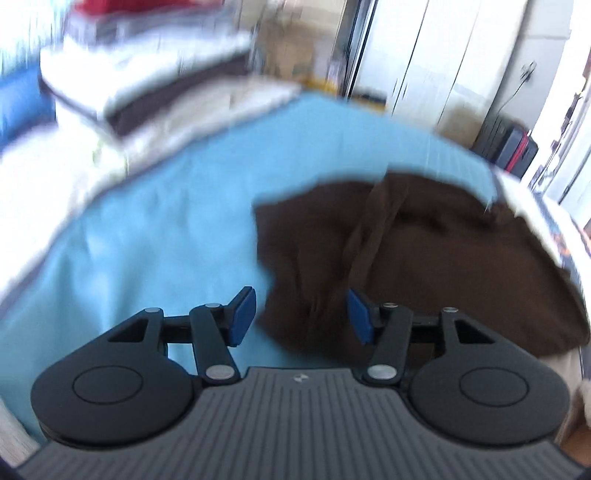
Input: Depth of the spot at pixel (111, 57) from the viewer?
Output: About 23.1 centimetres.
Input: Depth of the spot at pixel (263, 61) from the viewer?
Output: About 140.2 centimetres.
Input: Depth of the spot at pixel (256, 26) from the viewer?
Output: About 129.2 centimetres.
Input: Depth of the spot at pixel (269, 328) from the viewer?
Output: About 17.4 centimetres.
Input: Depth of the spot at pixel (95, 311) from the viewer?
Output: About 16.1 centimetres.
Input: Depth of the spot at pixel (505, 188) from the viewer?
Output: About 49.8 centimetres.
